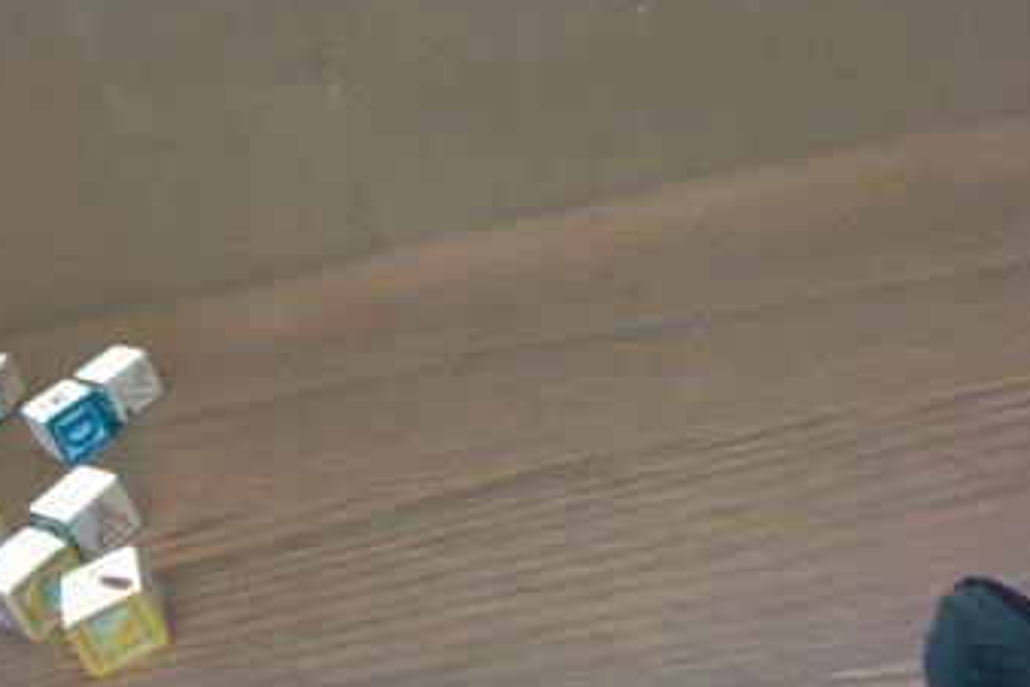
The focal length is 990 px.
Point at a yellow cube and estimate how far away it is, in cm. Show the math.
Location: (113, 600)
Edges: (90, 563), (139, 661)
Size in pixels = sqrt((139 - 90)^2 + (661 - 563)^2) = 110 px
Actual size: about 4.2 cm
Distance from the camera = focal length * actual size / size in pixels = 990 * 4.2 / 110 = 37.8 cm
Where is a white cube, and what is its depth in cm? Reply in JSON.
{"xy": [86, 512], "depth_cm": 42.9}
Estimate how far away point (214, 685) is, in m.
0.35
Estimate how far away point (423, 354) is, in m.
0.52
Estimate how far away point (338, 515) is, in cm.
42.0
